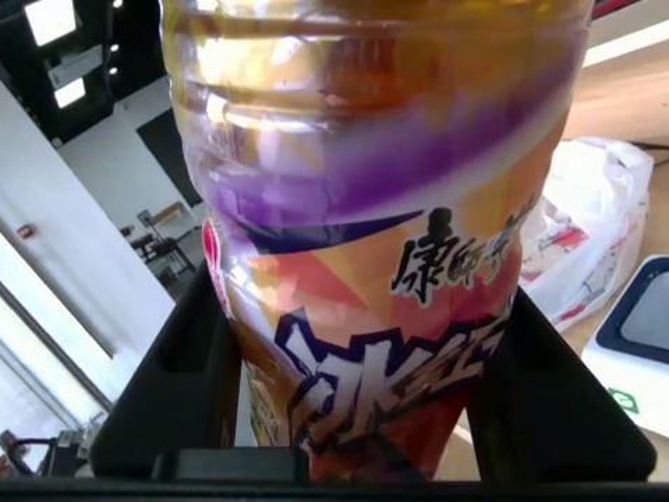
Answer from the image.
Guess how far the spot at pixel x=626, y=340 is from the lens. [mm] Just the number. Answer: 333
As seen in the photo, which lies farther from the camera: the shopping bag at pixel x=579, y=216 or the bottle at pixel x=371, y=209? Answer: shopping bag
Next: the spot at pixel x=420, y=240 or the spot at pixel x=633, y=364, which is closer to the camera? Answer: spot at pixel x=420, y=240
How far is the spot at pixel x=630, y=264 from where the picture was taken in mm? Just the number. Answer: 462
